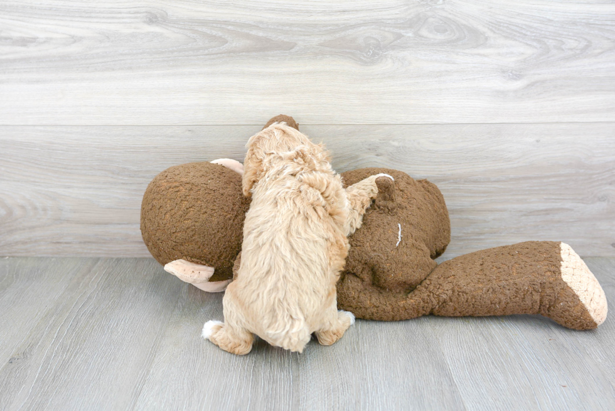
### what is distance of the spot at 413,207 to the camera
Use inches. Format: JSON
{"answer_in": 26.7}

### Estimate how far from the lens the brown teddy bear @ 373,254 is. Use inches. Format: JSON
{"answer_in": 25.4}

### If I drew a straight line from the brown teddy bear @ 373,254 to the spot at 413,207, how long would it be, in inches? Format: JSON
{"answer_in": 3.4}

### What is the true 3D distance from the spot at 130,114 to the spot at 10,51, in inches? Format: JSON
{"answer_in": 7.1}

